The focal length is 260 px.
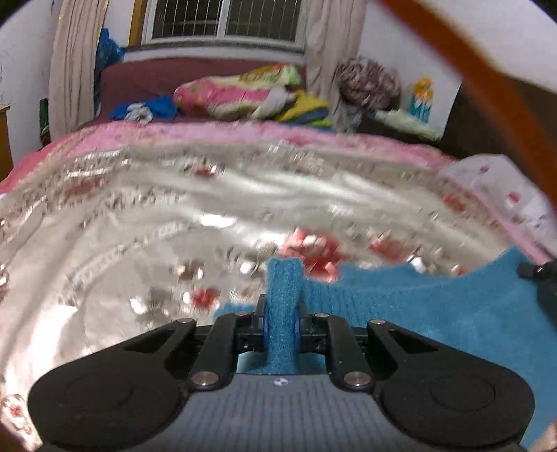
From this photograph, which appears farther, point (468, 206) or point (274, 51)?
point (274, 51)

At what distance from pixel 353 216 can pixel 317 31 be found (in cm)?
175.8

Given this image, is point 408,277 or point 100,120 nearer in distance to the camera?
point 408,277

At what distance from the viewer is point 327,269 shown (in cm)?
31.6

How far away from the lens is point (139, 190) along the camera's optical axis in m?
0.386

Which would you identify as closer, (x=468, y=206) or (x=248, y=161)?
(x=248, y=161)

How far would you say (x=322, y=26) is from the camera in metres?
1.370

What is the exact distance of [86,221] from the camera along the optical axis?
0.991 feet

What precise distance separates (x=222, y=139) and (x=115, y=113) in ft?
4.200

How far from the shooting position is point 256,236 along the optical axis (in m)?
0.348

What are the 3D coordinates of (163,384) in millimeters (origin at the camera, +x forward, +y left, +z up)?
(53, 29, -36)

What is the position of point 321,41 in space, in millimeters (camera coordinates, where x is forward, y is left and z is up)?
(1446, -299, 1444)

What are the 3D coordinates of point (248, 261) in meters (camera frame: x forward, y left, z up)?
(0.307, 0.038, -0.024)

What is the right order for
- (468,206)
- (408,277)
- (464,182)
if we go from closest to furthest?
(408,277), (468,206), (464,182)

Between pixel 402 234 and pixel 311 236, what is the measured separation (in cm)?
17.4

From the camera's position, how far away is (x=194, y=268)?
27.9 centimetres

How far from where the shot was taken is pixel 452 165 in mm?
776

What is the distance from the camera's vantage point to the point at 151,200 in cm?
37.2

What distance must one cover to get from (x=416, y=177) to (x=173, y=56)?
1.814 metres

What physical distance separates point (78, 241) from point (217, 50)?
1.890 meters

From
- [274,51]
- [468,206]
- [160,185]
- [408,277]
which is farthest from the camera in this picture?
[274,51]

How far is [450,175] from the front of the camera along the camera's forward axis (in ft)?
2.500

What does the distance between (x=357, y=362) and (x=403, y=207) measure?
50.3 cm
